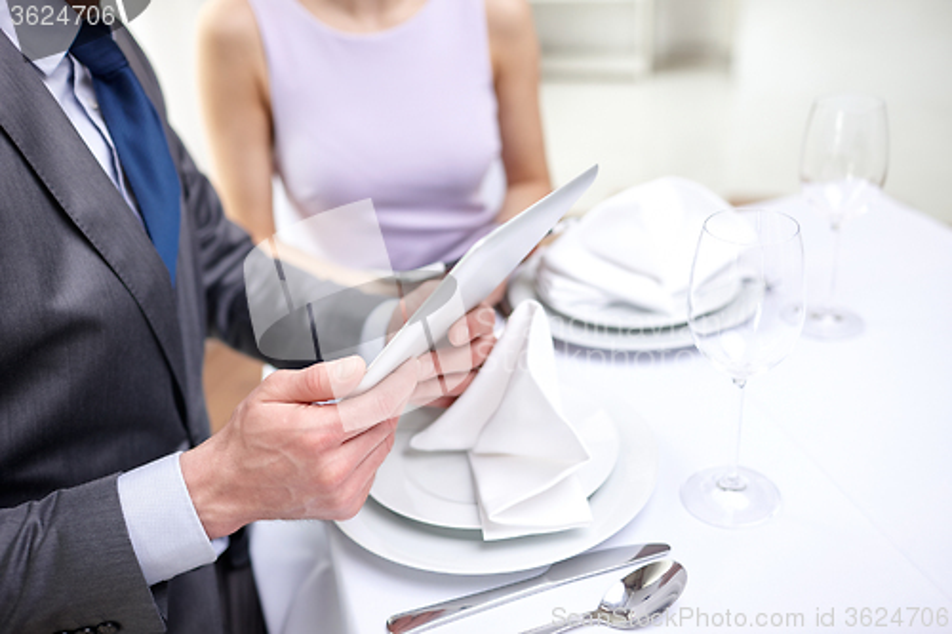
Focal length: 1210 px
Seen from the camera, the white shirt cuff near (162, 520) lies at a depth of 36.0in.
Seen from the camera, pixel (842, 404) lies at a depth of 41.2in.
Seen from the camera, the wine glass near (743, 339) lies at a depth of 35.8in.
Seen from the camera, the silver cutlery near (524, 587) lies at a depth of 34.0in.
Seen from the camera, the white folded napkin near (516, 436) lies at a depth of 37.1in.
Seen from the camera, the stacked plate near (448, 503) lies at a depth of 36.3in.
